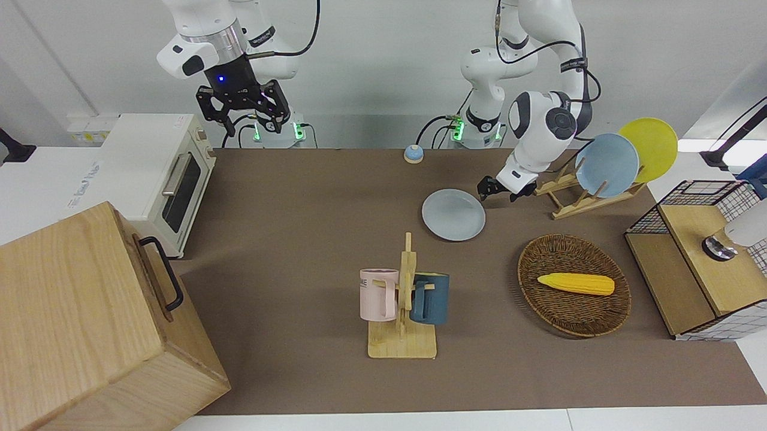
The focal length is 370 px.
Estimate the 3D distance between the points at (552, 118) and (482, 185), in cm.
27.4
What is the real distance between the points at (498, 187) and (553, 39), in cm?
36.8
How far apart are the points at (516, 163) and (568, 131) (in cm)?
13.8
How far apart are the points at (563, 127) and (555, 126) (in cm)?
1.7
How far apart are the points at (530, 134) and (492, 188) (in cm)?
23.0
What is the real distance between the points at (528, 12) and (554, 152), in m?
0.319
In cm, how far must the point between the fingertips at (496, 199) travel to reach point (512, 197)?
4.5
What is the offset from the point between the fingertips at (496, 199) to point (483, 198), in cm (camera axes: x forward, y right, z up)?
-2.4, -4.5, 0.1
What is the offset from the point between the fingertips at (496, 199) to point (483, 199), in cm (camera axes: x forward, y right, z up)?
-2.4, -4.5, -0.1
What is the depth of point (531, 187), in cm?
98.9
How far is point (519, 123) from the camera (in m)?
0.832
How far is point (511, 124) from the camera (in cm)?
86.4
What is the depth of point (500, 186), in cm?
98.0
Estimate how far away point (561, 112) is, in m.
0.764
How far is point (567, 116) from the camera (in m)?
0.764
